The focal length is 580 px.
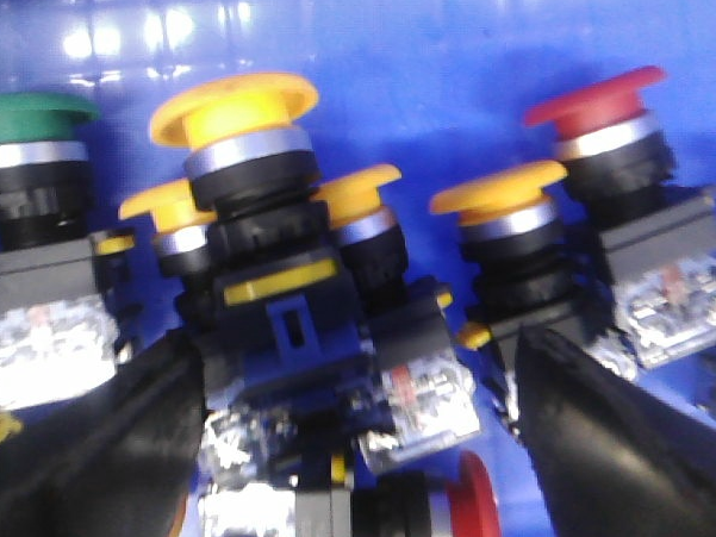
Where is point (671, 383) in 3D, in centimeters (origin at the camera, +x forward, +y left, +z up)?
(19.0, -9.9, -3.6)

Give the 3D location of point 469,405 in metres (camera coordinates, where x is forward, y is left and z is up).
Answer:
(0.161, -0.030, -0.037)

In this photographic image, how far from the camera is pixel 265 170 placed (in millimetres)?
122

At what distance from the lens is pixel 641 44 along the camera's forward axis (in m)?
0.18

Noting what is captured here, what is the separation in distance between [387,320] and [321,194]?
0.04 metres

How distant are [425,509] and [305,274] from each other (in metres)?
0.08

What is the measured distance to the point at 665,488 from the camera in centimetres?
7.2

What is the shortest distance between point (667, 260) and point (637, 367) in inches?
1.21

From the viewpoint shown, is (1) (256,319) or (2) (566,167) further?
(2) (566,167)

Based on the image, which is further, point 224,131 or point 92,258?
point 92,258

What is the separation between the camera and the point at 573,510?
93mm

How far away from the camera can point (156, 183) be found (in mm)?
178

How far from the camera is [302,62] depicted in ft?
0.59

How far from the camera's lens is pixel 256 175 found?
12.1 cm

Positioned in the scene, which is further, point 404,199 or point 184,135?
point 404,199

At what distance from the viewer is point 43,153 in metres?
0.15

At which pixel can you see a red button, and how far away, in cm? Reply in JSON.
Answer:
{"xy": [597, 95], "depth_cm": 15.1}

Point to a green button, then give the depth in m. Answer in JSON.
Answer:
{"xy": [25, 113], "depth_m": 0.146}

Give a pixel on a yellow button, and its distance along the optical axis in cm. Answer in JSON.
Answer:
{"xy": [235, 110], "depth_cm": 12.2}

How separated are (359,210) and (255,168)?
0.130 ft
